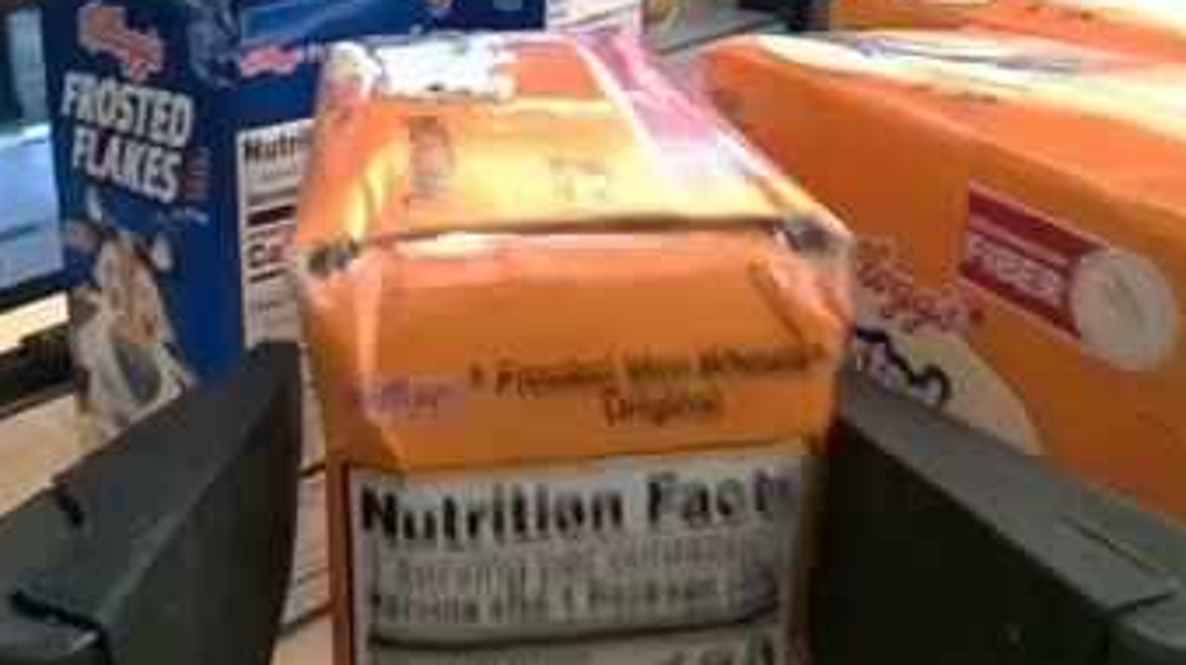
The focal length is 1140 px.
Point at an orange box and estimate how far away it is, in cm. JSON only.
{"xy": [568, 271], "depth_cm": 7.4}
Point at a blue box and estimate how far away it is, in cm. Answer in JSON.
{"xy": [204, 8], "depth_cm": 17.4}
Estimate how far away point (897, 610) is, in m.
0.078
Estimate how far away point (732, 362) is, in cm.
7.7
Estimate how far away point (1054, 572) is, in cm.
6.2
